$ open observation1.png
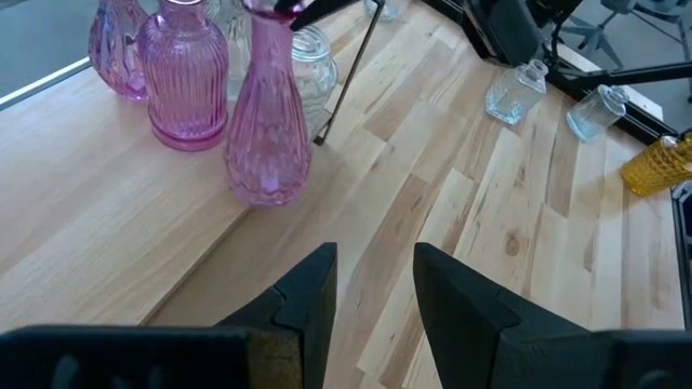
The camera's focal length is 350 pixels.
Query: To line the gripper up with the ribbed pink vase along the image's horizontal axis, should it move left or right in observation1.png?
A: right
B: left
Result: B
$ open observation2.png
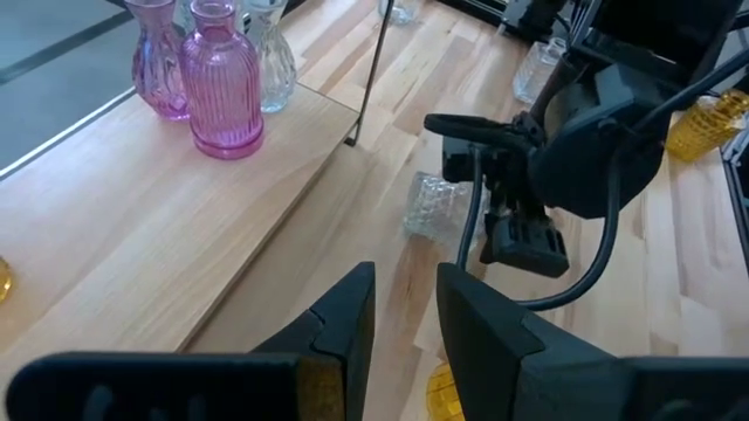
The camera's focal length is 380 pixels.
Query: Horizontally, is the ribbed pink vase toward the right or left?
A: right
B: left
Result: B
